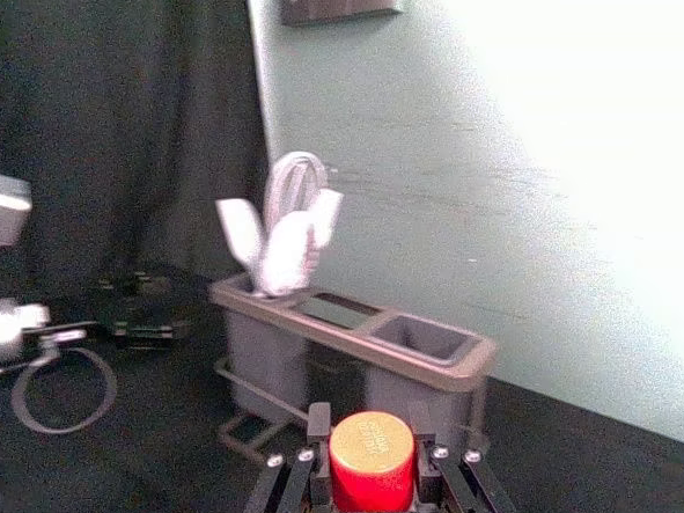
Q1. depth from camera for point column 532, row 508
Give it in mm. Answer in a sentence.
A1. The depth of point column 532, row 508 is 376 mm.

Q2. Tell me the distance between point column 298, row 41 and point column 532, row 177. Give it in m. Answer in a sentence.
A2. The distance of point column 298, row 41 from point column 532, row 177 is about 0.550 m.

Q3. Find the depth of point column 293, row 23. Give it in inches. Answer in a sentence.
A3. Point column 293, row 23 is at a depth of 35.4 in.

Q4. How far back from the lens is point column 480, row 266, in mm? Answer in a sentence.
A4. Point column 480, row 266 appears at a camera distance of 842 mm.

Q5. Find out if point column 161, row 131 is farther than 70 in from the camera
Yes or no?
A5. no

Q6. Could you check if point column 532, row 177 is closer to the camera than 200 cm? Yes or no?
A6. yes

